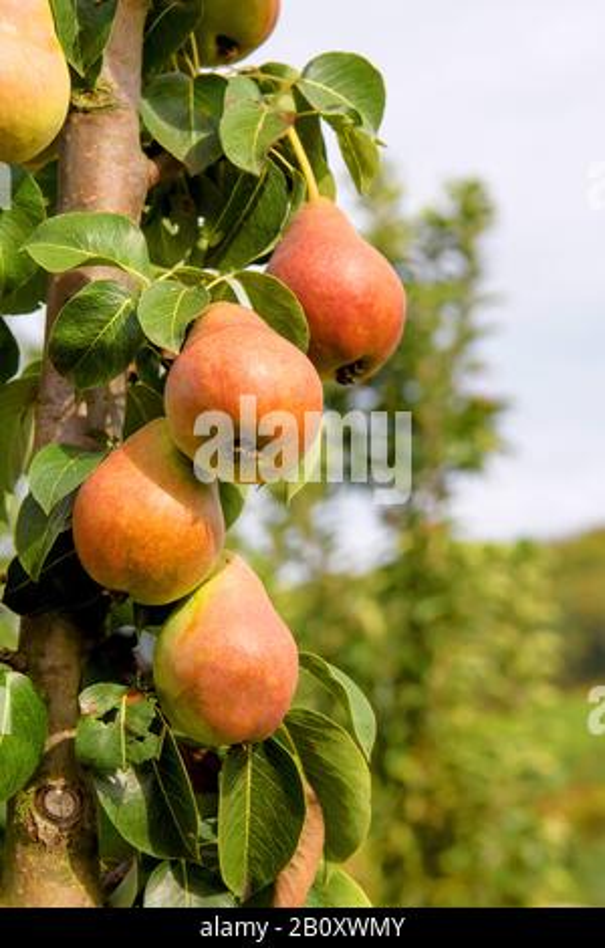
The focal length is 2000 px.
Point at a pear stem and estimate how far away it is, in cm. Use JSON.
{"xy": [305, 164], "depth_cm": 99.2}
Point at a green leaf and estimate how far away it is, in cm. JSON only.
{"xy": [333, 779], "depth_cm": 95.2}
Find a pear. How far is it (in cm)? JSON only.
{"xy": [226, 660], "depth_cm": 86.7}
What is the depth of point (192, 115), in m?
0.977
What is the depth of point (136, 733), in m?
0.874
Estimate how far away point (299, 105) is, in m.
1.026
